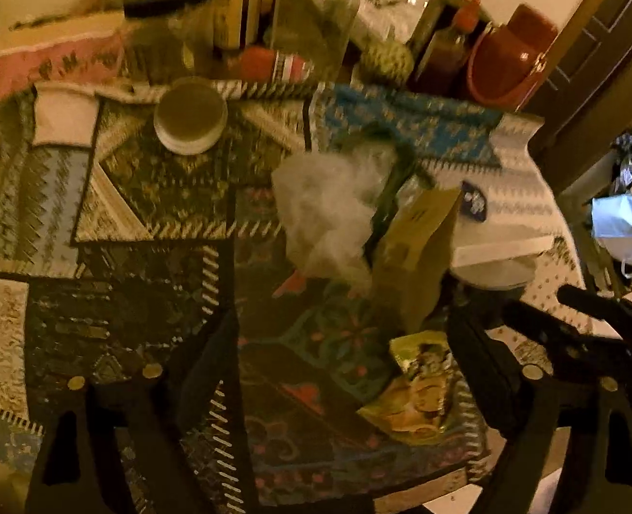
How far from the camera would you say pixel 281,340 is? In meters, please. about 0.211m
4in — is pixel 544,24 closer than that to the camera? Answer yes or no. no
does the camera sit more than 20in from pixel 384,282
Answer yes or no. no
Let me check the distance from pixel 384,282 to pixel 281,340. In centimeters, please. about 8.5cm
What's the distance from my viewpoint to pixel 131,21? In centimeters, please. about 15.2cm
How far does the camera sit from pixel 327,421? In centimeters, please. about 19.4cm
